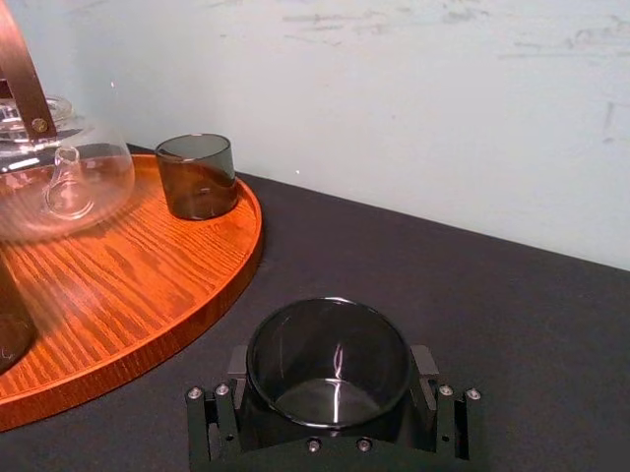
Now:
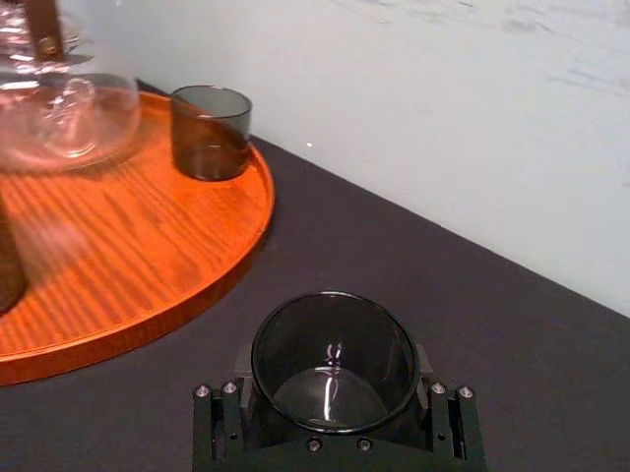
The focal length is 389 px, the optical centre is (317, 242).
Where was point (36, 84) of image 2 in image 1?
[36, 160]
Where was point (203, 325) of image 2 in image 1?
[199, 348]
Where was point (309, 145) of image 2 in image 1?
[297, 172]
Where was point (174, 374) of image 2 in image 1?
[172, 396]
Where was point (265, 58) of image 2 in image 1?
[241, 102]
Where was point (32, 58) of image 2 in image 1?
[29, 138]
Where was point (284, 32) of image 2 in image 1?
[254, 75]
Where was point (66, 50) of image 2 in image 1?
[57, 127]
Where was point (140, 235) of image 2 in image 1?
[139, 277]
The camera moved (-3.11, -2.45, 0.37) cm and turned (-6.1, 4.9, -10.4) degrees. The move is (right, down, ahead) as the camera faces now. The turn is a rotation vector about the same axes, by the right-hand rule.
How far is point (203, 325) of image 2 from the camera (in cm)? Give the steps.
Same point in image 1: (199, 348)
Lens distortion: small
Corrected for the turn = (199, 348) rotated by (6.1, -4.9, 10.4) degrees = (151, 281)
Parallax in x = 151 - 203 = -52 px
Pixels from centre = 151 - 317 = -166 px
Depth = (focal length × move right - pixels from centre × move ahead) / parallax = (389 × (-3.11) - (-166) × 0.37) / (-52) = (-1209.79 - (-61.42)) / (-52) = -1148.37 / (-52) = 22.1 cm
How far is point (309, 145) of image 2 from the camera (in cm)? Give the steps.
Same point in image 1: (297, 172)
Lens distortion: small
Corrected for the turn = (297, 172) rotated by (6.1, -4.9, 10.4) degrees = (280, 122)
Parallax in x = 280 - 309 = -29 px
Pixels from centre = 280 - 317 = -37 px
Depth = (focal length × move right - pixels from centre × move ahead) / parallax = (389 × (-3.11) - (-37) × 0.37) / (-29) = (-1209.79 - (-13.69)) / (-29) = -1196.1 / (-29) = 41.2 cm
